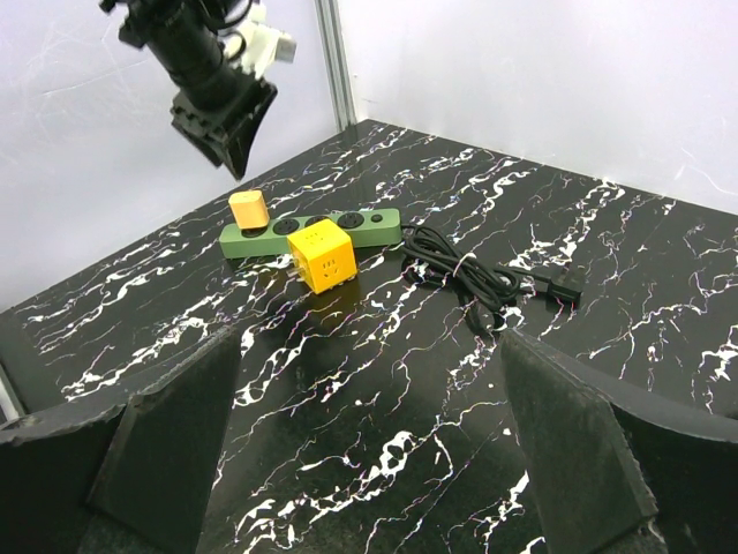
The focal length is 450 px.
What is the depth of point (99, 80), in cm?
63.2
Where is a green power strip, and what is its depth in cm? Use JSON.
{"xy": [373, 227], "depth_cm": 59.5}
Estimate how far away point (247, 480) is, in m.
0.38
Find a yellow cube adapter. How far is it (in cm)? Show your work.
Position in the image: (321, 248)
Endpoints: (311, 225), (337, 284)
Apparent span = √((337 - 311)² + (284 - 225)²) = 64 px
True span ≈ 7.9 cm
Distance from the camera = focal length · true span / apparent span = 450 · 7.9 / 64 = 55.5 cm
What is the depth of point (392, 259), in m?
0.58
